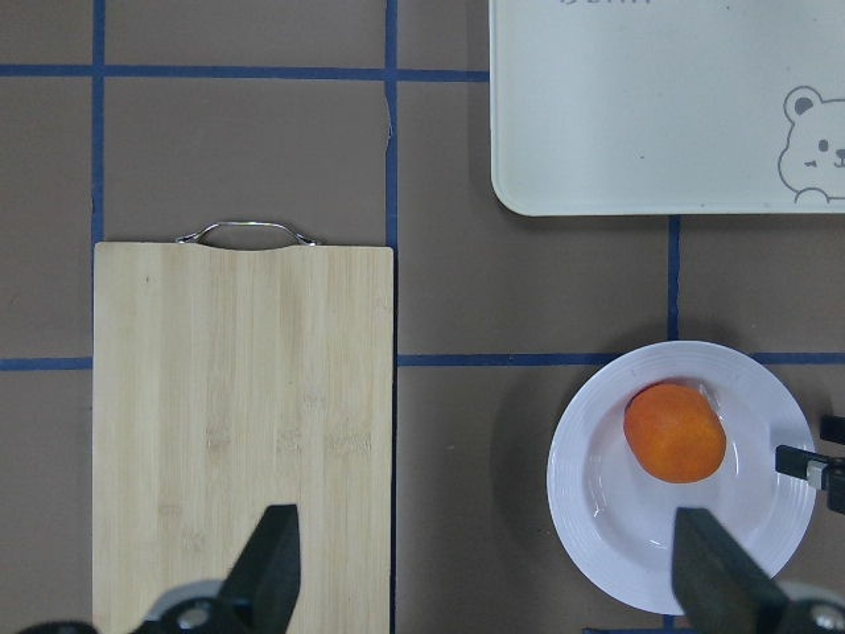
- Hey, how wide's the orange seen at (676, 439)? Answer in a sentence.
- For the orange seen at (676, 439), the width is 6.7cm.
